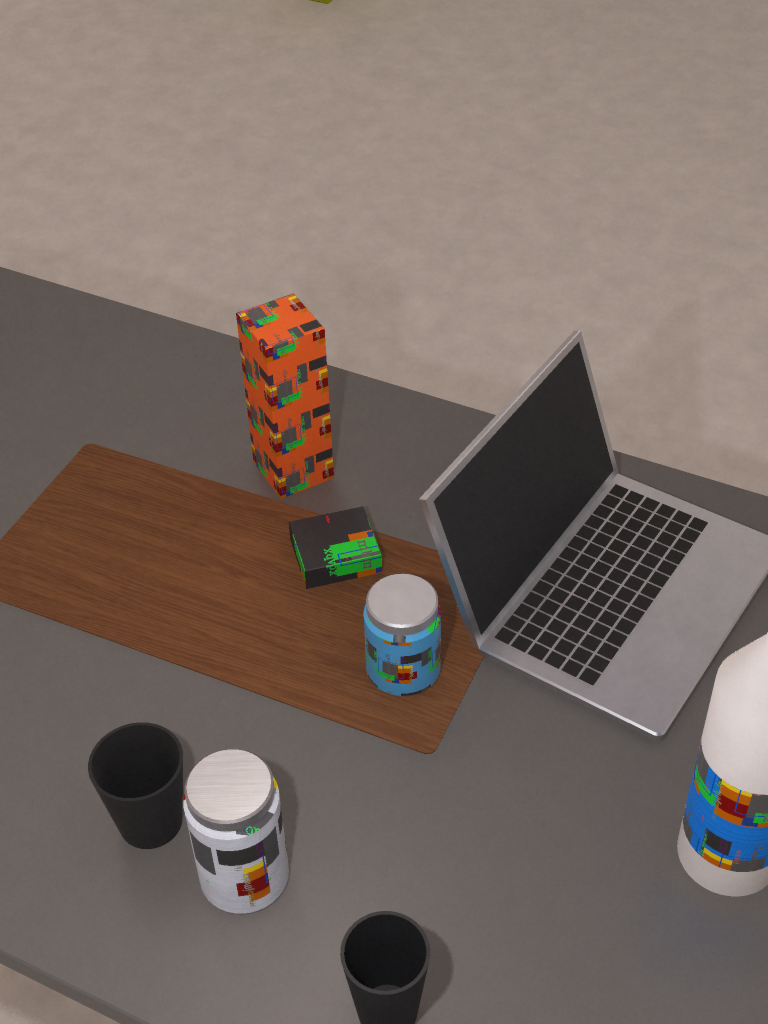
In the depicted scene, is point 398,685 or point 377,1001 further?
point 398,685

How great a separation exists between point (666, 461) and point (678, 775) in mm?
1453

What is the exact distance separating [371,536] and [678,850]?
45.7 cm

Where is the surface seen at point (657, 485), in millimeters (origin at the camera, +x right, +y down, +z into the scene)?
(307, -30, 1569)

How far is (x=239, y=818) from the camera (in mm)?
1107

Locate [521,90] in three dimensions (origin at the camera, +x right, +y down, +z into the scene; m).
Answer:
(0.365, -1.119, 3.714)

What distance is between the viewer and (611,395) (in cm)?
282.4

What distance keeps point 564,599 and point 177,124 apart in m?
2.554

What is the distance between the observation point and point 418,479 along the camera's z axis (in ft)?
5.198

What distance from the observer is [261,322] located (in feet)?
4.745

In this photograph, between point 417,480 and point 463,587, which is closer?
point 463,587

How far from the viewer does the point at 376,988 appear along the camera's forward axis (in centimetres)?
115.0

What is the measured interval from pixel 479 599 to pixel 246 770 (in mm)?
341

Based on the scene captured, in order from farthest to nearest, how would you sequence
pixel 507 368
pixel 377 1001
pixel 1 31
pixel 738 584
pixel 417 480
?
pixel 1 31
pixel 507 368
pixel 417 480
pixel 738 584
pixel 377 1001

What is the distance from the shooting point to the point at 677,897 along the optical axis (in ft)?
3.960

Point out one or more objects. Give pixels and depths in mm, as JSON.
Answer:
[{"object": "cup", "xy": [140, 773], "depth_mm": 1268}, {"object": "laptop", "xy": [586, 557], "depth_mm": 1473}]

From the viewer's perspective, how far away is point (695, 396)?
2816 mm

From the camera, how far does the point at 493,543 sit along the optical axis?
4.555 feet
